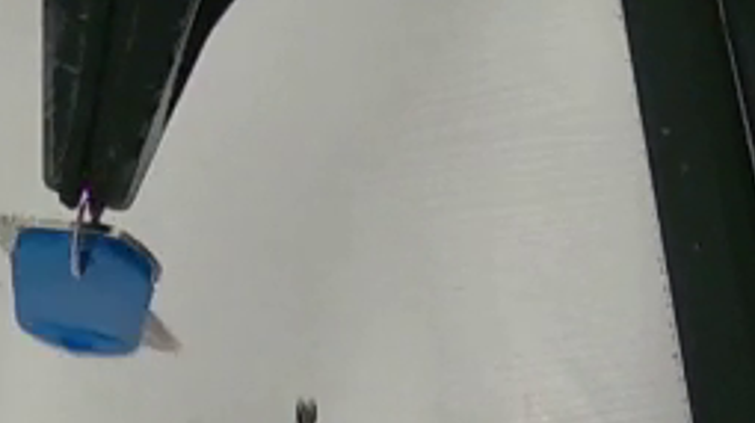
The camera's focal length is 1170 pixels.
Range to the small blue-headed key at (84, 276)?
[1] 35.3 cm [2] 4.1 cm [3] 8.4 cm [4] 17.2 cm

4

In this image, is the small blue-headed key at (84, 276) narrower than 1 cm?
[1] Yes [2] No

2

